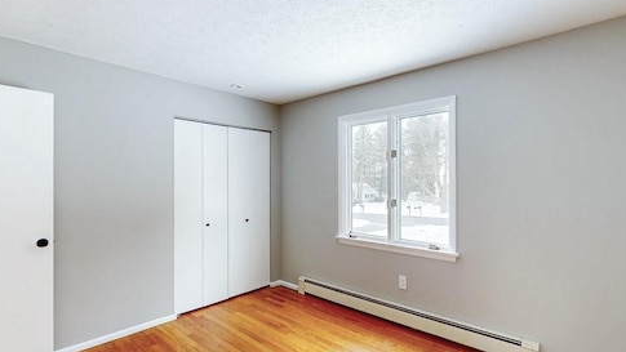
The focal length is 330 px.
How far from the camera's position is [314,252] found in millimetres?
3951

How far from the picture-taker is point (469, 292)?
2580mm

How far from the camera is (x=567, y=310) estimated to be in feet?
6.80

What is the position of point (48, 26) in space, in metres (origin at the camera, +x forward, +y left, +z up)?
(2.37, 1.74, 0.99)

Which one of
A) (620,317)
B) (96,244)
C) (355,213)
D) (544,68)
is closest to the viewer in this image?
(620,317)

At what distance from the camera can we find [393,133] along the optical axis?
321cm

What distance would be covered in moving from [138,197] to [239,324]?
1507mm

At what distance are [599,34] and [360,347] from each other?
2813 millimetres

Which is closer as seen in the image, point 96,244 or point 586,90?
point 586,90

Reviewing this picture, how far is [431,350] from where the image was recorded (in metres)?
2.53

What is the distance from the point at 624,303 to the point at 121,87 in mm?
4131

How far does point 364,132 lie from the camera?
3.56 meters

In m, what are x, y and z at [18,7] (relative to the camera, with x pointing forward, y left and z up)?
(2.13, 1.72, 1.00)

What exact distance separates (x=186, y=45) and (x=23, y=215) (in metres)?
1.66

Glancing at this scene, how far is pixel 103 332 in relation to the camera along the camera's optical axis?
293 centimetres

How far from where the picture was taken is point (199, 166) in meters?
3.66

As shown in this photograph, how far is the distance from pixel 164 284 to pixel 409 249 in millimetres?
2401

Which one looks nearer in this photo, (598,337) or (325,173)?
(598,337)

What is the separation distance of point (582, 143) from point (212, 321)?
344 cm

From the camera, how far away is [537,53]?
224 centimetres

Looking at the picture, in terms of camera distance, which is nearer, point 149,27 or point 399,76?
point 149,27

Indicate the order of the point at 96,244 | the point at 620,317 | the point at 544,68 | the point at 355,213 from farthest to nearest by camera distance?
the point at 355,213 > the point at 96,244 > the point at 544,68 > the point at 620,317

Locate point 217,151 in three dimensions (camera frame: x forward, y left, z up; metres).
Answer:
(3.81, 1.05, 0.27)
